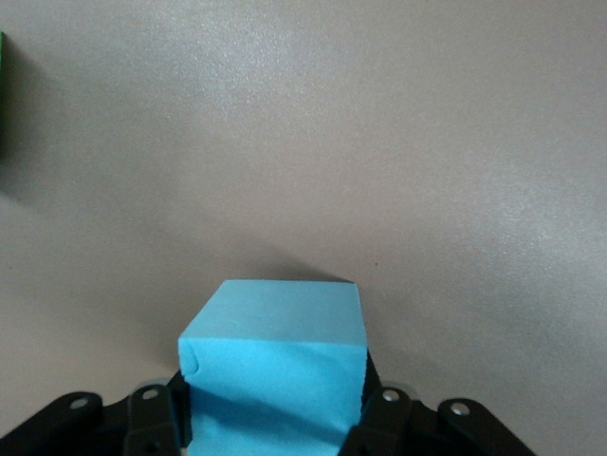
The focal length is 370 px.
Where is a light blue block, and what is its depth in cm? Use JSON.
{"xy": [272, 351], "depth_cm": 11.5}
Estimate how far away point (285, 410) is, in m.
0.119
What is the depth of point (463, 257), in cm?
16.5
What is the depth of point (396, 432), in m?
0.092
